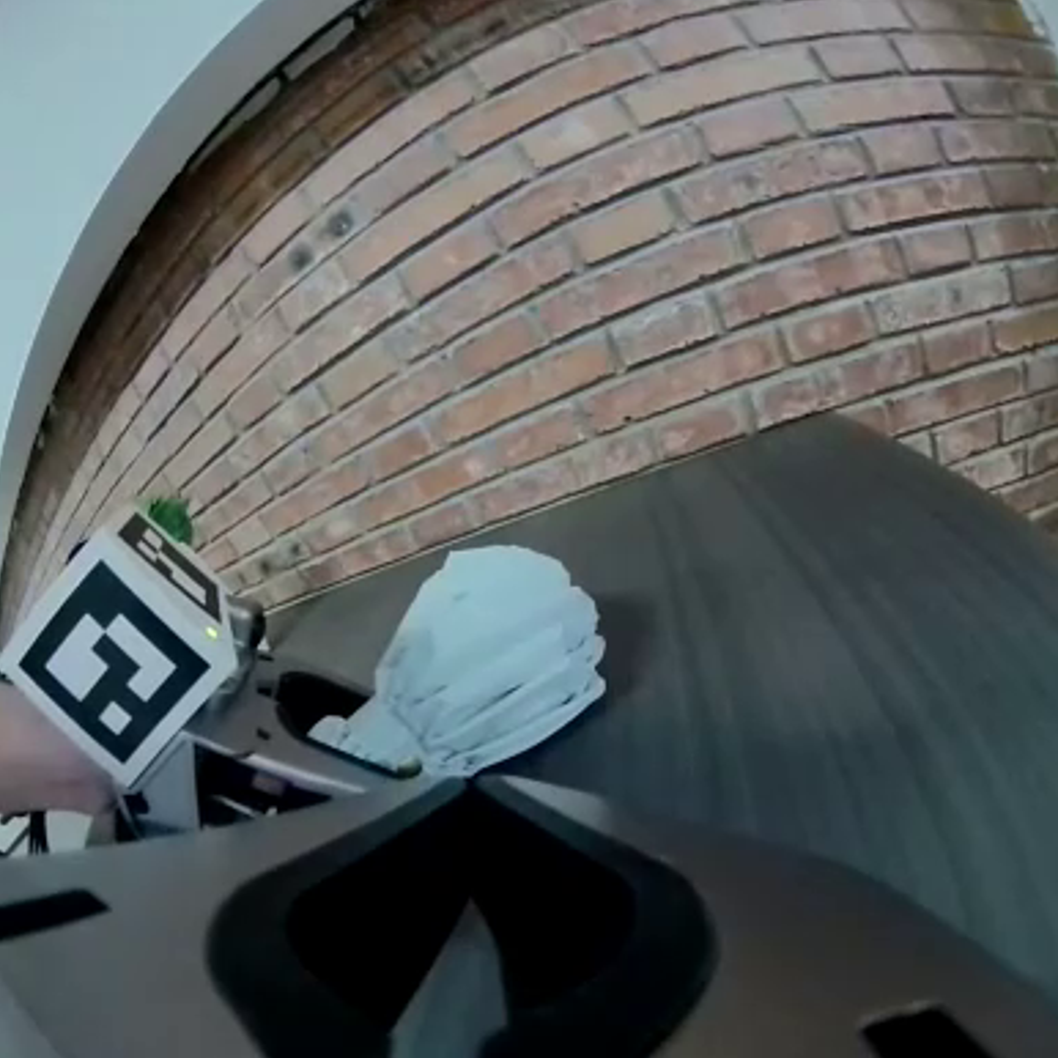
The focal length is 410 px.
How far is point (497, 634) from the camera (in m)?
0.20
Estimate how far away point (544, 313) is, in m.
0.42
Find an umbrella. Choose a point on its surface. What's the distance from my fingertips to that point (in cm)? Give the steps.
Where the fingertips would meet: at (450, 771), depth ≈ 10.7 cm
Umbrella: at (489, 659), depth ≈ 20.1 cm
Forward = object depth - fingertip depth = 20.1 - 10.7 = 9.4 cm
Right of the fingertips ≈ 1.3 cm
Down from the fingertips ≈ -1.2 cm
Straight-line distance = sqrt(forward^2 + right^2 + down^2) = sqrt(9.4^2 + 1.3^2 + (-1.2)^2) = 9.6 cm
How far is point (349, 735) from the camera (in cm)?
19.9
